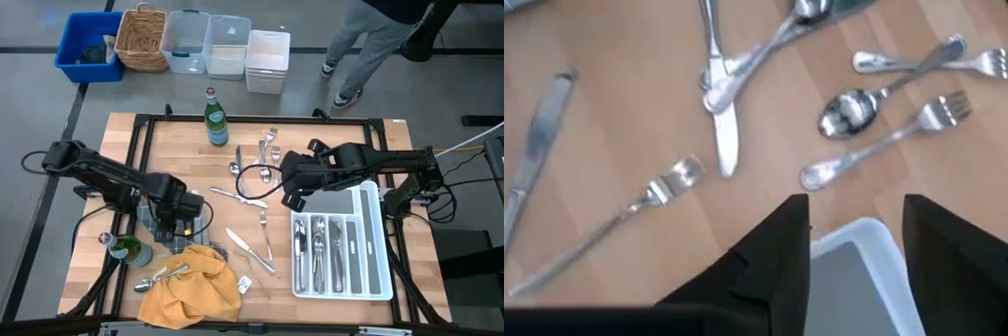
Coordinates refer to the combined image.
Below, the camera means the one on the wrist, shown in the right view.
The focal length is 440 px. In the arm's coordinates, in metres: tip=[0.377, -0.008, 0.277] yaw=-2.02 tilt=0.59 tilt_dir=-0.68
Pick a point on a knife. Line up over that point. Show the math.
Knife: pixel (526, 178)
Going straight down, the gripper lands at: (778, 231)
Gap right in the image: about -0.202 m
Gap up in the image: about 0.040 m
Image right, in the arm's axes = (cos(yaw), sin(yaw)) = (cos(-2.02), sin(-2.02)) = (-0.434, -0.901)
Image up, in the arm's axes = (-sin(yaw), cos(yaw)) = (0.901, -0.434)
Move = gap right * image right + gap up * image up = -0.202 * (-0.434, -0.901) + 0.040 * (0.901, -0.434) = (0.124, 0.165) m
Target = tip + move = (0.377, -0.008) + (0.124, 0.165) = (0.501, 0.157) m
Distance to move = sqrt(0.124^2 + 0.165^2) = 0.206 m
Lined up already (within 0.02 m)? 0.206 >= 0.02, so no
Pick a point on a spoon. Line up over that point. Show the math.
Spoon: pixel (852, 112)
Going straight down, the gripper lands at: (778, 231)
Gap right in the image: about 0.066 m
Gap up in the image: about 0.108 m
Image right, in the arm's axes = (cos(yaw), sin(yaw)) = (cos(-2.02), sin(-2.02)) = (-0.434, -0.901)
Image up, in the arm's axes = (-sin(yaw), cos(yaw)) = (0.901, -0.434)
Move = gap right * image right + gap up * image up = 0.066 * (-0.434, -0.901) + 0.108 * (0.901, -0.434) = (0.069, -0.106) m
Target = tip + move = (0.377, -0.008) + (0.069, -0.106) = (0.446, -0.114) m
Distance to move = sqrt(0.069^2 + (-0.106)^2) = 0.126 m
Lined up already (within 0.02 m)? 0.126 >= 0.02, so no
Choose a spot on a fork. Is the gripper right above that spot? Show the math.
Fork: pixel (607, 225)
Going straight down, the gripper lands at: (778, 231)
Gap right in the image: about -0.138 m
Gap up in the image: about 0.003 m
Image right, in the arm's axes = (cos(yaw), sin(yaw)) = (cos(-2.02), sin(-2.02)) = (-0.434, -0.901)
Image up, in the arm's axes = (-sin(yaw), cos(yaw)) = (0.901, -0.434)
Move = gap right * image right + gap up * image up = -0.138 * (-0.434, -0.901) + 0.003 * (0.901, -0.434) = (0.063, 0.123) m
Target = tip + move = (0.377, -0.008) + (0.063, 0.123) = (0.440, 0.115) m
Distance to move = sqrt(0.063^2 + 0.123^2) = 0.138 m
Lined up (within 0.02 m)? 0.138 >= 0.02, so no
